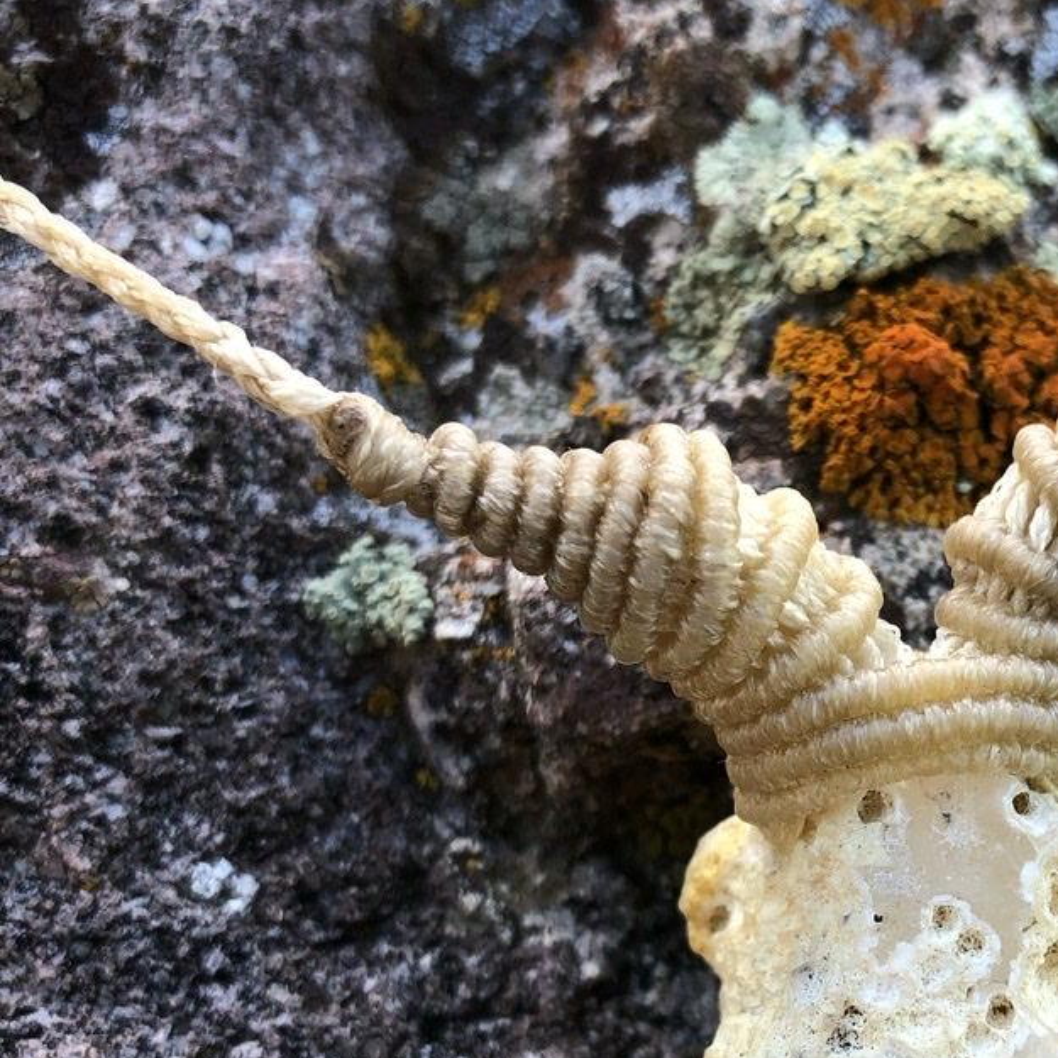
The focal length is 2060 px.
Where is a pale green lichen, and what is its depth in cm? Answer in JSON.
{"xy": [735, 231], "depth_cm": 12.0}
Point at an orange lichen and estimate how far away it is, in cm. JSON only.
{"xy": [938, 383], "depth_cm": 11.5}
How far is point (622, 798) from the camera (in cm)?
11.7
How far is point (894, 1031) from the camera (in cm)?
9.7
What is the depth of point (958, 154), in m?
0.119
